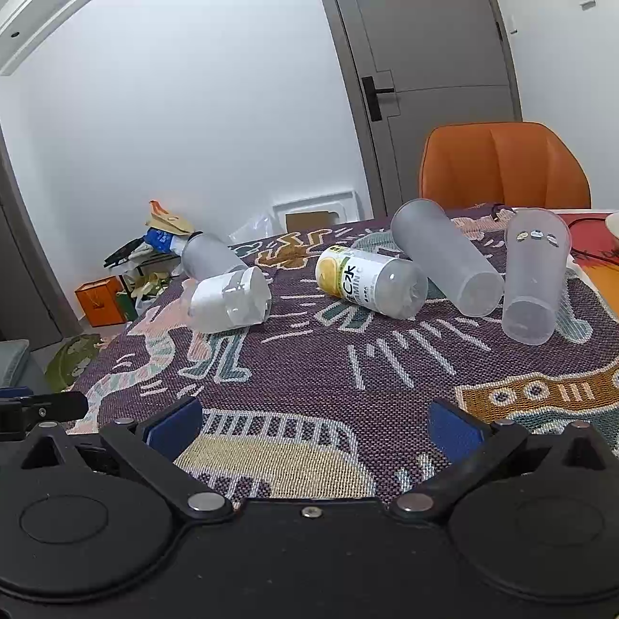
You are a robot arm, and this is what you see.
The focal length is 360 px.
Input: If the robot shifts sideways to the camera's left, does it go toward or away from the orange box at (x=96, y=297)?
Output: toward
Input: Assuming grippers parked at each side edge of the image and the closer one picks things up, will the right gripper pick up the orange box at (x=96, y=297)?
Output: no
